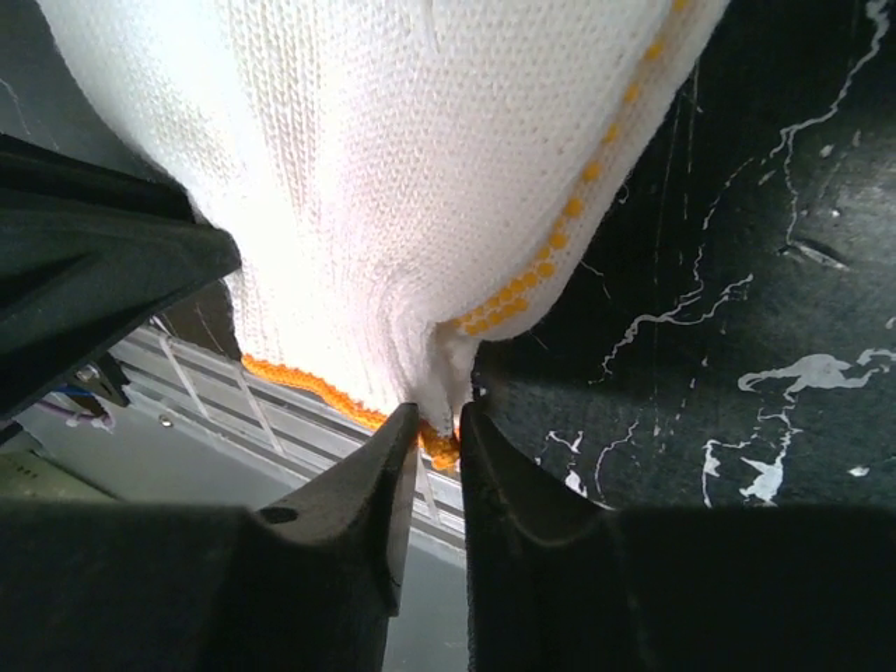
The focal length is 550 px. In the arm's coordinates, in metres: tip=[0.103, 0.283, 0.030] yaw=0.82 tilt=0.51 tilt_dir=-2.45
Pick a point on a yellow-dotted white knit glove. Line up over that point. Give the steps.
Yellow-dotted white knit glove: at (412, 164)
Spot straight below the gripper: (439, 414)
Gap right in the image ~ -0.006 m
Gap up in the image ~ 0.071 m
Image right, in the arm's axes = (cos(yaw), sin(yaw)) = (cos(0.82), sin(0.82)) = (0.682, 0.731)
Image up, in the arm's axes = (-sin(yaw), cos(yaw)) = (-0.731, 0.682)
Move = gap right * image right + gap up * image up = -0.006 * (0.682, 0.731) + 0.071 * (-0.731, 0.682) = (-0.056, 0.044) m
Goal = tip + move = (0.103, 0.283) + (-0.056, 0.044) = (0.047, 0.327) m
Distance to move = sqrt((-0.056)**2 + 0.044**2) = 0.071 m
Lined up before the move (within 0.02 m)? 0.071 >= 0.02, so no
